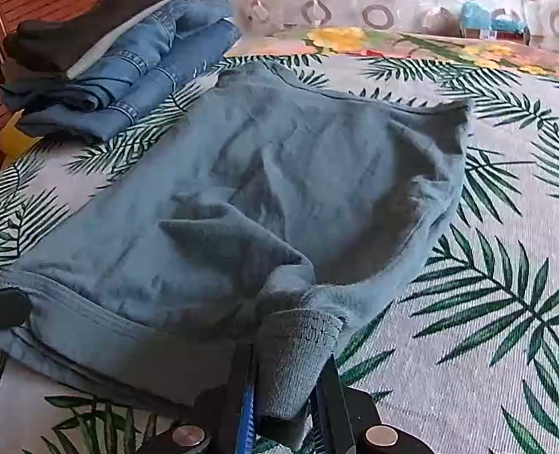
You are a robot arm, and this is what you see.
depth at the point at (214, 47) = 0.46 m.
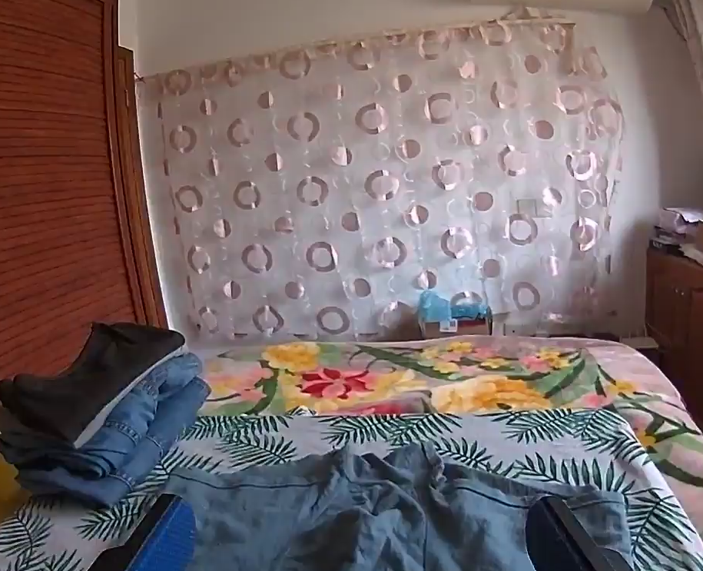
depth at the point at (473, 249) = 2.14 m.
